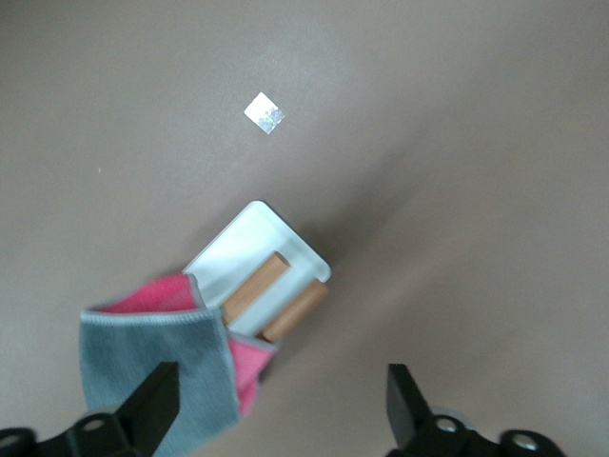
### My fingers need to get to the small white tray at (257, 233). Left or right, up or down, forward or back, by how much each, in centimetres?
3.8 left, 4.4 up, 19.5 forward

### To grab the grey cloth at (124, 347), do I steer left or right?
left

### Is the grey cloth beyond where the jaws end up after a 5 cm advance along their pointing direction? True or false?
True.

